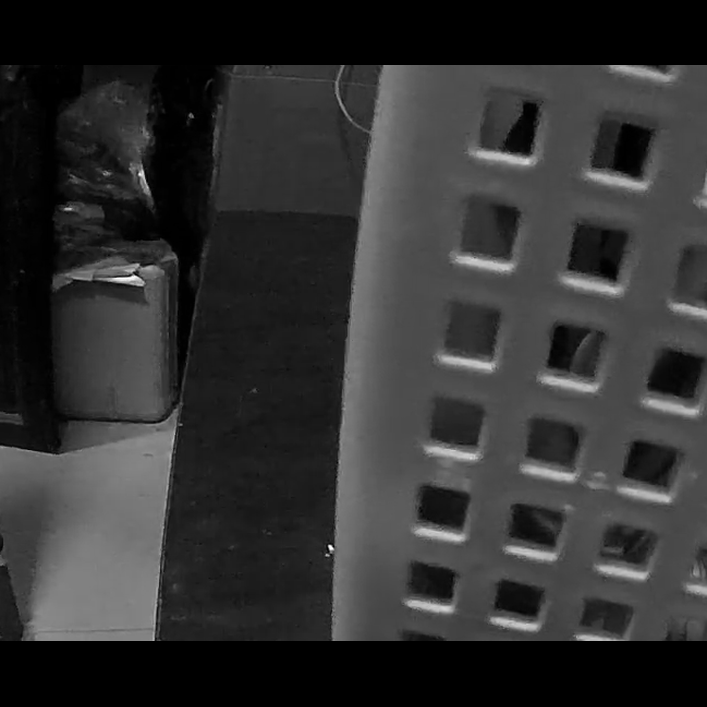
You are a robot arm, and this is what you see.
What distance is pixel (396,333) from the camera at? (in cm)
The depth is 7.6 cm.
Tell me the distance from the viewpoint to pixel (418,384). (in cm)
7.7 cm from the camera.
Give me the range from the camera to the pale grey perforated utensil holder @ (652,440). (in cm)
About 7.2 cm from the camera.
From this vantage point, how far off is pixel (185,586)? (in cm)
20.9 cm or so.
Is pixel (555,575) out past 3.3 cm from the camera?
yes
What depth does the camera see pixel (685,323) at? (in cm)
Around 6.7 cm.
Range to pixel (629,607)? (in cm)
8.0 cm, roughly.
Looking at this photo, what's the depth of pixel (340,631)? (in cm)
About 9.2 cm.
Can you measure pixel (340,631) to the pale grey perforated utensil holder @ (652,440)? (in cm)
About 4.4 cm apart.
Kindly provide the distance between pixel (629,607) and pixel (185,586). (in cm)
15.3 cm or so.
